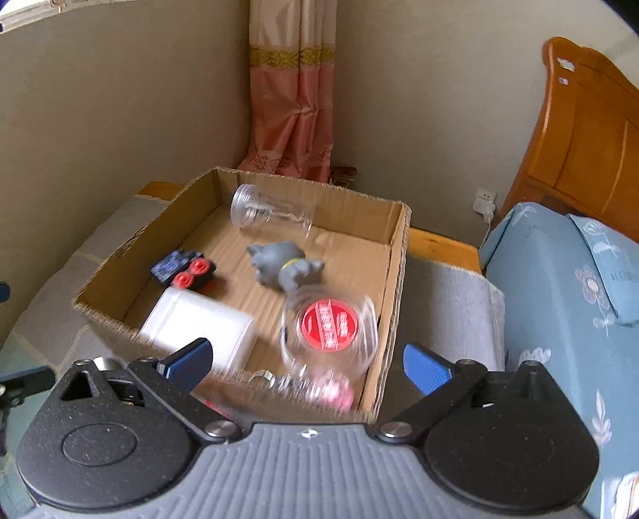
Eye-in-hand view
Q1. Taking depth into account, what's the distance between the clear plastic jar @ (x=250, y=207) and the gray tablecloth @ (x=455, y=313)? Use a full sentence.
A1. Taking depth into account, the clear plastic jar @ (x=250, y=207) and the gray tablecloth @ (x=455, y=313) are 264 mm apart.

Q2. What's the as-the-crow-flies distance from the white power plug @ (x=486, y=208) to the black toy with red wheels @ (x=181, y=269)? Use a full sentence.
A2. distance from the white power plug @ (x=486, y=208) to the black toy with red wheels @ (x=181, y=269) is roughly 1113 mm

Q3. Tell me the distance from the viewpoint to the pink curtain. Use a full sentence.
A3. The picture puts the pink curtain at a depth of 559 mm.

